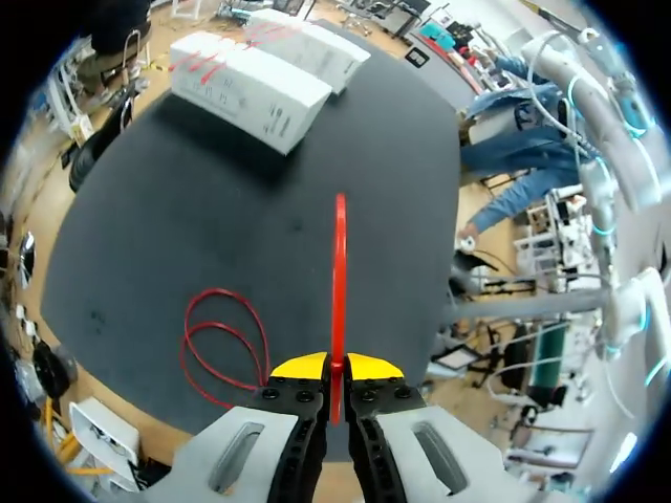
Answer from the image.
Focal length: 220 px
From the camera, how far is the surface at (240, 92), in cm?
Somewhere near 21.1 centimeters.
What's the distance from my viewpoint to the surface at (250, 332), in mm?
It's 244 millimeters away.
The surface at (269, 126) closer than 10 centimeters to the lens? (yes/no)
No.
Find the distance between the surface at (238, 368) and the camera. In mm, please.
Roughly 228 millimeters from the viewpoint.
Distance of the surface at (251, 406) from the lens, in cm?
About 5.4 centimeters.
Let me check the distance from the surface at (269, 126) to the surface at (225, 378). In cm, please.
33.6 centimeters
